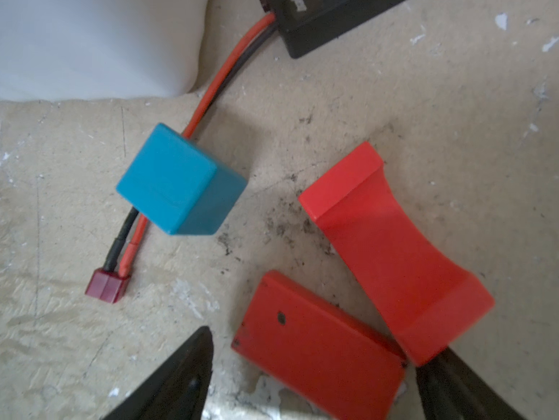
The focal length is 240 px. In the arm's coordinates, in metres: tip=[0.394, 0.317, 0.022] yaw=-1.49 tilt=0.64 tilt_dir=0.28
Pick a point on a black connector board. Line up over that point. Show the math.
Black connector board: at (317, 12)
Spot straight below the gripper: (307, 340)
Gap right in the picture ≈ 0.005 m
Gap up in the picture ≈ 0.125 m
Picture right, in the arm's axes = (cos(yaw), sin(yaw)) = (cos(-1.49), sin(-1.49)) = (0.081, -0.997)
Picture up, in the arm's axes = (-sin(yaw), cos(yaw)) = (0.997, 0.081)
Move = gap right * picture right + gap up * picture up = 0.005 * (0.081, -0.997) + 0.125 * (0.997, 0.081) = (0.125, 0.005) m
New position = tip + move = (0.394, 0.317) + (0.125, 0.005) = (0.519, 0.322) m
Length of the move = sqrt(0.125^2 + 0.005^2) = 0.125 m
Lined up before moving (within 0.02 m)? 0.125 >= 0.02, so no
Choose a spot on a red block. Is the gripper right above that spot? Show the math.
Red block: at (312, 346)
Spot straight below the gripper: (307, 340)
Gap right in the picture ≈ 0.002 m
Gap up in the picture ≈ 0.000 m
Picture right, in the arm's axes = (cos(yaw), sin(yaw)) = (cos(-1.49), sin(-1.49)) = (0.081, -0.997)
Picture up, in the arm's axes = (-sin(yaw), cos(yaw)) = (0.997, 0.081)
Move = gap right * picture right + gap up * picture up = 0.002 * (0.081, -0.997) + 0.000 * (0.997, 0.081) = (0.000, -0.002) m
New position = tip + move = (0.394, 0.317) + (0.000, -0.002) = (0.394, 0.315) m
Length of the move = sqrt(0.000^2 + (-0.002)^2) = 0.002 m
Lined up (within 0.02 m)? 0.002 < 0.02, so yes
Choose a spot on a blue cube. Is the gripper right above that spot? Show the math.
Blue cube: at (185, 190)
Spot straight below the gripper: (307, 340)
Gap right in the picture ≈ -0.044 m
Gap up in the picture ≈ 0.053 m
Picture right, in the arm's axes = (cos(yaw), sin(yaw)) = (cos(-1.49), sin(-1.49)) = (0.081, -0.997)
Picture up, in the arm's axes = (-sin(yaw), cos(yaw)) = (0.997, 0.081)
Move = gap right * picture right + gap up * picture up = -0.044 * (0.081, -0.997) + 0.053 * (0.997, 0.081) = (0.049, 0.048) m
New position = tip + move = (0.394, 0.317) + (0.049, 0.048) = (0.443, 0.365) m
Length of the move = sqrt(0.049^2 + 0.048^2) = 0.069 m
Lined up (within 0.02 m)? 0.069 >= 0.02, so no
